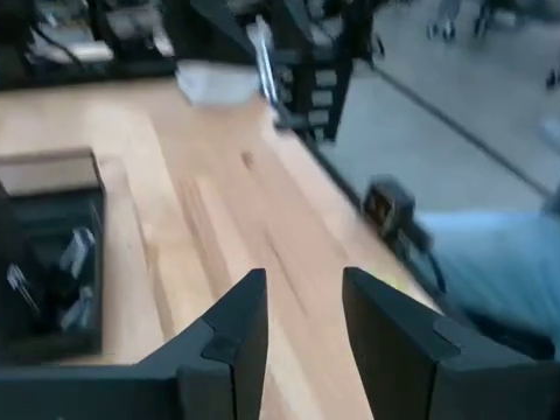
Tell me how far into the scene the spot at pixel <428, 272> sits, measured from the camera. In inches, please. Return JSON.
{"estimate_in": 14.5}

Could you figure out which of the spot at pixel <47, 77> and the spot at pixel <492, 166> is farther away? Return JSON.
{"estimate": "spot at pixel <492, 166>"}

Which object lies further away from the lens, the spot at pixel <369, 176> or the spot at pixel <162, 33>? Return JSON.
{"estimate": "spot at pixel <369, 176>"}

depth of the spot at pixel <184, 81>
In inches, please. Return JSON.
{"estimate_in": 22.7}

